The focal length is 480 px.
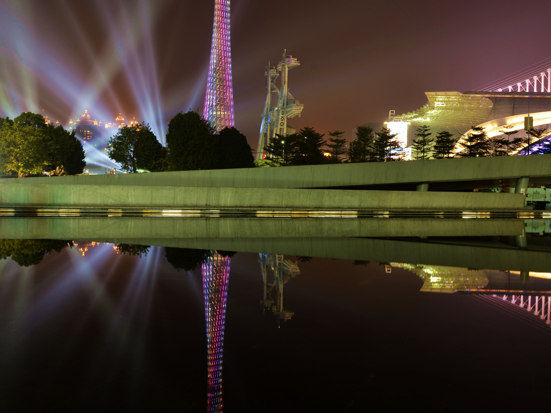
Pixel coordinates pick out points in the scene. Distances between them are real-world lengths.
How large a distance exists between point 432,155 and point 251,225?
44760mm

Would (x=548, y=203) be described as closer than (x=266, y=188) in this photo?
No

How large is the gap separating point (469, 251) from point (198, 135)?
32029mm

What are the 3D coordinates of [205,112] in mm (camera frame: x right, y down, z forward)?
(-9234, -12468, 63171)

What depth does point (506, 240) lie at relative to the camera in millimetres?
12449

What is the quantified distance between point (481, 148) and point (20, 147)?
41.3 metres

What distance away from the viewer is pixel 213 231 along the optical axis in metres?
12.6

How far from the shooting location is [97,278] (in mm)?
6080

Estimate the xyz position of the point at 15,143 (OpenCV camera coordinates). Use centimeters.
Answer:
(-2404, -580, 4325)

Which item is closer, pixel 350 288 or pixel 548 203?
pixel 350 288

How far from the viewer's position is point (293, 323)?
4337mm

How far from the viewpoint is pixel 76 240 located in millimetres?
10060

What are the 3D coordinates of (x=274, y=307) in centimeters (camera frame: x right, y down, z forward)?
(-1, 102, 494)

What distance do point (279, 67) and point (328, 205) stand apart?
36225 millimetres

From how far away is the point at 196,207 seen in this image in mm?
19377

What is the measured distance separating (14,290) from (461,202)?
20.6 m

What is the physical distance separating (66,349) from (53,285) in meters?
2.41

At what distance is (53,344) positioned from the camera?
3.52 m

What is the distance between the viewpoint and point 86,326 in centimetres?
401

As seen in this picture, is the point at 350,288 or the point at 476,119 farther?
the point at 476,119

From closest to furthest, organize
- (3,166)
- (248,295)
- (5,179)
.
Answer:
(248,295), (5,179), (3,166)

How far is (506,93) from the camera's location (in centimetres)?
7200

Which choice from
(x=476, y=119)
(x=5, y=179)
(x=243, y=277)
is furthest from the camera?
(x=476, y=119)
